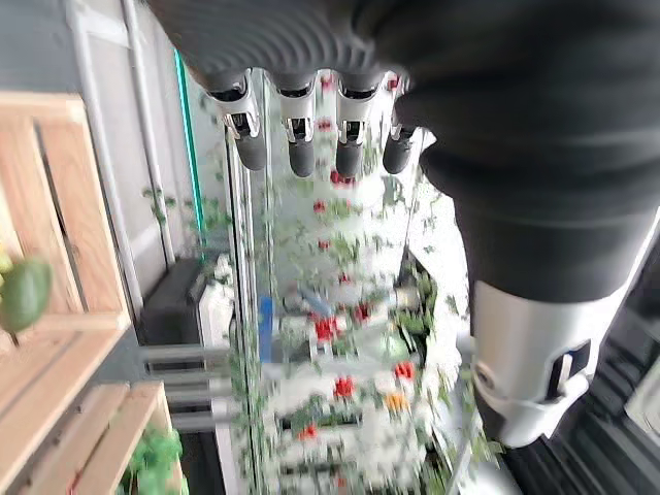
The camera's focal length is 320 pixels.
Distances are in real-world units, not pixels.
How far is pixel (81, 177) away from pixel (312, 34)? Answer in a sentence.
It's about 53.3 centimeters.
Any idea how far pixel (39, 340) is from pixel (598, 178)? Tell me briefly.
Somewhere around 65.3 centimeters.
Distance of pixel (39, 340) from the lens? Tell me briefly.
Depth: 47.8 centimeters.
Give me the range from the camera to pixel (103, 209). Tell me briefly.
Roughly 48.8 centimeters from the viewpoint.
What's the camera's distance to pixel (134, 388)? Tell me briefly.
Close to 70.4 centimeters.
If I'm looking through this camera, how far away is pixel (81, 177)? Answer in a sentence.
It's about 46.1 centimeters away.
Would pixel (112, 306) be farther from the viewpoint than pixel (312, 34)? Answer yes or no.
yes
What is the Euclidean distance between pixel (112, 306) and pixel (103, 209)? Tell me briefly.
Around 16.3 centimeters.
